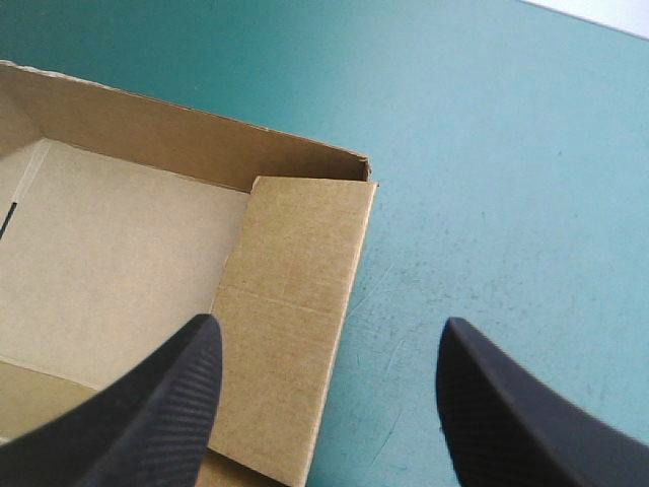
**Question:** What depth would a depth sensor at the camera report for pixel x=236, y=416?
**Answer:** approx. 27.2 centimeters

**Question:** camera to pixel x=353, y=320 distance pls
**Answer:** approx. 39.5 centimeters

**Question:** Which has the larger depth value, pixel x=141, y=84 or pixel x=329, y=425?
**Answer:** pixel x=141, y=84

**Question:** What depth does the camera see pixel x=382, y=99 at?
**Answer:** approx. 44.8 centimeters

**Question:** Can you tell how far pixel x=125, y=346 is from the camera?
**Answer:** approx. 38.5 centimeters

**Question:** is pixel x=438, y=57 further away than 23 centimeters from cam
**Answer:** yep

